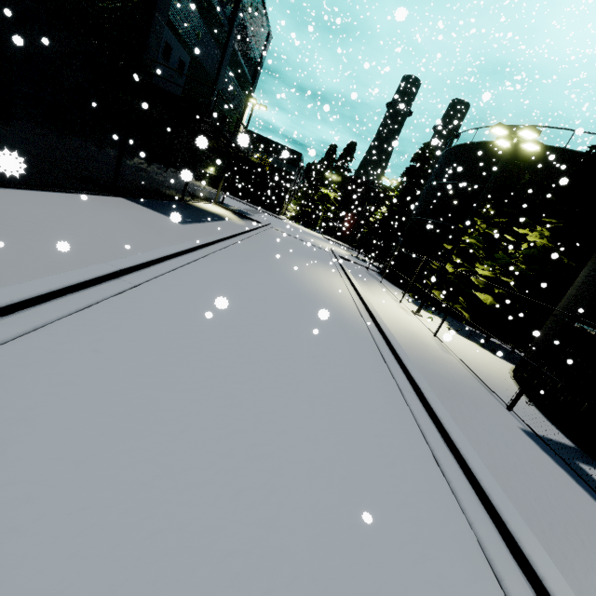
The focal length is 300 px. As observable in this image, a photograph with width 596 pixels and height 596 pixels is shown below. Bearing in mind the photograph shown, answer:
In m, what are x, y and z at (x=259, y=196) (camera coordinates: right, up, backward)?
(-6.77, 17.86, -52.19)

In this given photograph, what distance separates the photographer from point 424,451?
524 centimetres

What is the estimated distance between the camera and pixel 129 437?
326 cm

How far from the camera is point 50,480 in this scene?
2598 millimetres

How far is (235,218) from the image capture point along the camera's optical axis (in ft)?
86.6

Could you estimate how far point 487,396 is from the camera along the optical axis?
8.91m

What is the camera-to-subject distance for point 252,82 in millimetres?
26250

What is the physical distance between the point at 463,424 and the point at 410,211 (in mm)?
53361

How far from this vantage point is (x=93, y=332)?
15.2ft

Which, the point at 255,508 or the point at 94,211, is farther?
the point at 94,211

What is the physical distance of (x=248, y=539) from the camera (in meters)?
2.78

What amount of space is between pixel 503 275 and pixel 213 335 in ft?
54.2

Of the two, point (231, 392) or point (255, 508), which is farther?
point (231, 392)

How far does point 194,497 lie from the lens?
2.94 m

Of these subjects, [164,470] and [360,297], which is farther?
[360,297]

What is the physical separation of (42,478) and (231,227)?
20.4 meters

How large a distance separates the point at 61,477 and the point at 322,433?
3178 millimetres

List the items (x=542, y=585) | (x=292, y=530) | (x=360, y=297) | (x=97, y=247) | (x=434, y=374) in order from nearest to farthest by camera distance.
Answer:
(x=292, y=530), (x=542, y=585), (x=97, y=247), (x=434, y=374), (x=360, y=297)

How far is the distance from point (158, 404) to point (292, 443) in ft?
6.11

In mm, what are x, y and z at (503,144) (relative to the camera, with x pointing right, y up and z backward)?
(10740, 8012, -15586)

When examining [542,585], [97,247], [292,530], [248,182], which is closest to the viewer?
[292,530]

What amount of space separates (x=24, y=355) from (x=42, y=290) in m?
1.34

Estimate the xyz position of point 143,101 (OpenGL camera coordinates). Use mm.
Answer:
(-6877, 8788, -13297)
